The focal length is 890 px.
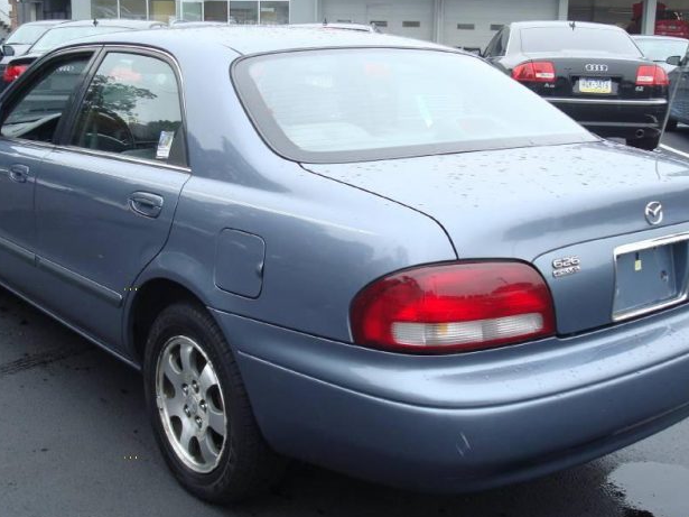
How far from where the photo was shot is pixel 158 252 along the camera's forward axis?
312 centimetres

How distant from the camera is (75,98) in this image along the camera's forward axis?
3943mm

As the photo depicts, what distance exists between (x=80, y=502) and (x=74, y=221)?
3.76ft

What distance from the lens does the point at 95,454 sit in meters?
3.49

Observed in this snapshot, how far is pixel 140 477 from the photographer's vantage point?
10.9 ft

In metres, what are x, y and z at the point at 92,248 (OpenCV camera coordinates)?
(-1.00, -0.04, 3.55)

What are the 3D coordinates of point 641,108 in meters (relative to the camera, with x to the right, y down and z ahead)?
(2.99, -1.51, 8.95)

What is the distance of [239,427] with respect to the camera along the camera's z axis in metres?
2.83

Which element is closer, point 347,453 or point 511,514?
point 347,453

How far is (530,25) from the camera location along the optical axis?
1041cm

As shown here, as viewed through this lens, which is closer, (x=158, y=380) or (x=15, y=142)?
(x=158, y=380)

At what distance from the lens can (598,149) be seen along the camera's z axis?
10.9 ft

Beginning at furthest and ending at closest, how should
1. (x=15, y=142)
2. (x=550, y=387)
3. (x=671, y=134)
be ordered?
(x=671, y=134) → (x=15, y=142) → (x=550, y=387)

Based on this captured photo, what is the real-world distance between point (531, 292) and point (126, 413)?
211 centimetres

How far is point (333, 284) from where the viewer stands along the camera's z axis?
2.49 metres

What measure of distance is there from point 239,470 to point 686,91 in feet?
36.0

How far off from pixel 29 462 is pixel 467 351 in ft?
6.21

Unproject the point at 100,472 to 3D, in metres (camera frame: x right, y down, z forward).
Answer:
(-0.91, 0.80, 3.36)

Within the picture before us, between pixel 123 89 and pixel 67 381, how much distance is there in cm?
143

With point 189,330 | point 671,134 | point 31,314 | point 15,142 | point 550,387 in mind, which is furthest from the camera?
point 671,134

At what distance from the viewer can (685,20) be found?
1300 inches

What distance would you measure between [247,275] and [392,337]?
55 centimetres
